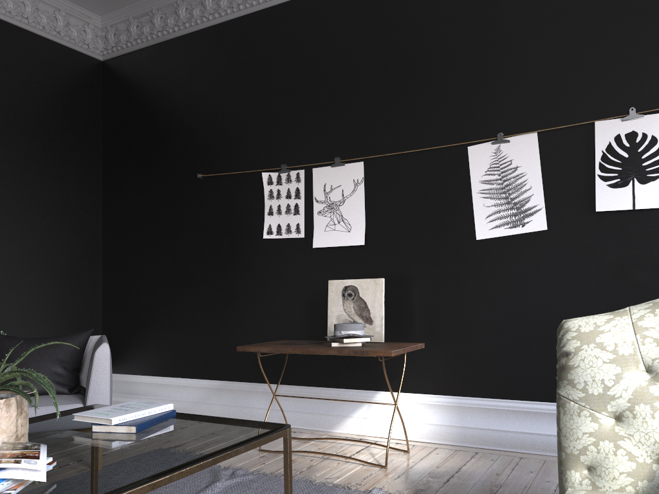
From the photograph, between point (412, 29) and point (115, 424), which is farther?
point (412, 29)

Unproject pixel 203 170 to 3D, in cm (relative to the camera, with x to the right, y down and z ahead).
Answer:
(-115, -80, 517)

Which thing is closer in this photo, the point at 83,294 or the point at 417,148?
the point at 417,148

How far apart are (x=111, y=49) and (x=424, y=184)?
3.68 meters

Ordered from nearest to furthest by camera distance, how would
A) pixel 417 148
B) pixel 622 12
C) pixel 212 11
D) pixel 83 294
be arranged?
pixel 622 12 < pixel 417 148 < pixel 212 11 < pixel 83 294

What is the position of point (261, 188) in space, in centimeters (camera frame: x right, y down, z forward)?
(-58, -59, 484)

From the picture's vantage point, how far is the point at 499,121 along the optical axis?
153 inches

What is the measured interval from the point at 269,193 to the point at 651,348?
11.4 feet

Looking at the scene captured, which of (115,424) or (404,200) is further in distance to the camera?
(404,200)

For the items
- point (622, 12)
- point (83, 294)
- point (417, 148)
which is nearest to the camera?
point (622, 12)

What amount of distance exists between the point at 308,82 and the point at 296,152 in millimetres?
582

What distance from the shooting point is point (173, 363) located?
524cm

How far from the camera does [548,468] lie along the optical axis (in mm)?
3352

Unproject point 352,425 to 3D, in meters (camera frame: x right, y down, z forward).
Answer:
(0.18, 1.26, 4.29)

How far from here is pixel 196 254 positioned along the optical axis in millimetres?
5167

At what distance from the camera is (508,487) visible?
304cm

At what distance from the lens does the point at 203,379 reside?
506 centimetres

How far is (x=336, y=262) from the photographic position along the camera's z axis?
4456 mm

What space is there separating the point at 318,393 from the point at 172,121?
288cm

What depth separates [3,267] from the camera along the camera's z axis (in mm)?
4887

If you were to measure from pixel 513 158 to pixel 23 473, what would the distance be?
133 inches

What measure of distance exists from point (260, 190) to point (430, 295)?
1.73m

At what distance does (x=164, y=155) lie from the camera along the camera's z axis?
17.8 ft
